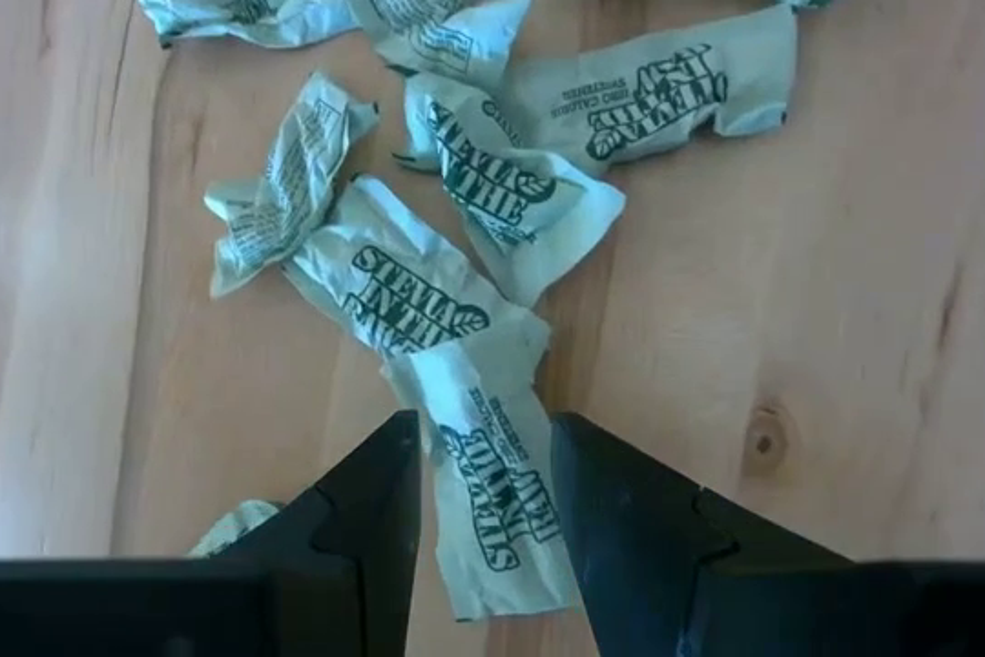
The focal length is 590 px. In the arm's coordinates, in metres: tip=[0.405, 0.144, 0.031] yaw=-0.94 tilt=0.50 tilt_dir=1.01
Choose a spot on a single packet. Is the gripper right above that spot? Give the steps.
Single packet: at (484, 464)
Where the gripper would land: (492, 435)
Gap right in the image ~ -0.002 m
Gap up in the image ~ -0.006 m
Image right, in the arm's axes = (cos(yaw), sin(yaw)) = (cos(-0.94), sin(-0.94)) = (0.590, -0.808)
Image up, in the arm's axes = (-sin(yaw), cos(yaw)) = (0.808, 0.590)
Move = gap right * image right + gap up * image up = -0.002 * (0.590, -0.808) + (-0.006) * (0.808, 0.590) = (-0.006, -0.002) m
Target = tip + move = (0.405, 0.144) + (-0.006, -0.002) = (0.399, 0.142) m
Distance to move = sqrt((-0.006)**2 + (-0.002)**2) = 0.006 m
Lined up (within 0.02 m)? 0.006 < 0.02, so yes
